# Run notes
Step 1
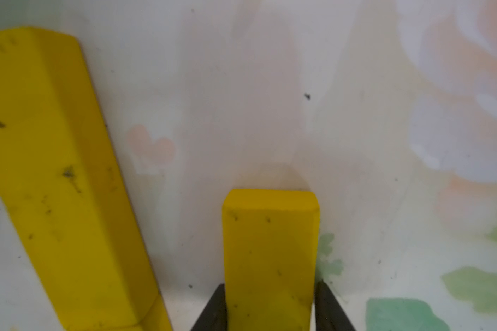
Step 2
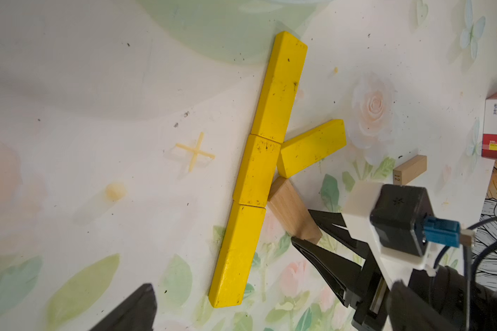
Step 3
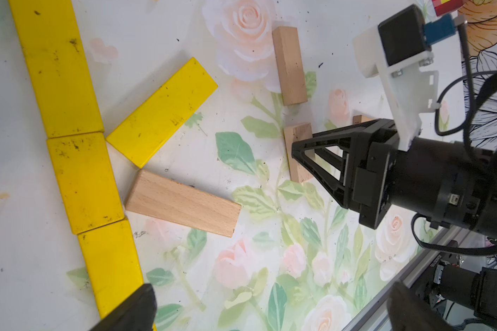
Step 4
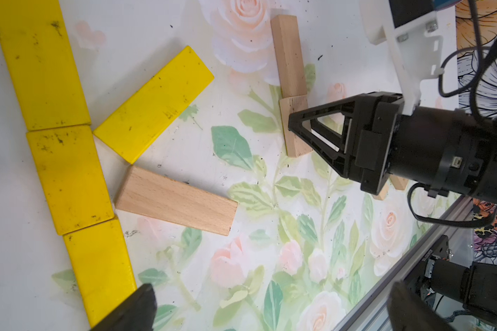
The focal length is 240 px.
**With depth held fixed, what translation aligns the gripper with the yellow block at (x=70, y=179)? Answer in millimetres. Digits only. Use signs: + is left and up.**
[+124, +15]

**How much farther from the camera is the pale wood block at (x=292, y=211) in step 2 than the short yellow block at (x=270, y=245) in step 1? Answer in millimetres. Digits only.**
174

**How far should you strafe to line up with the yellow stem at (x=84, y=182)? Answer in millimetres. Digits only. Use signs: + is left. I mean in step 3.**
+125

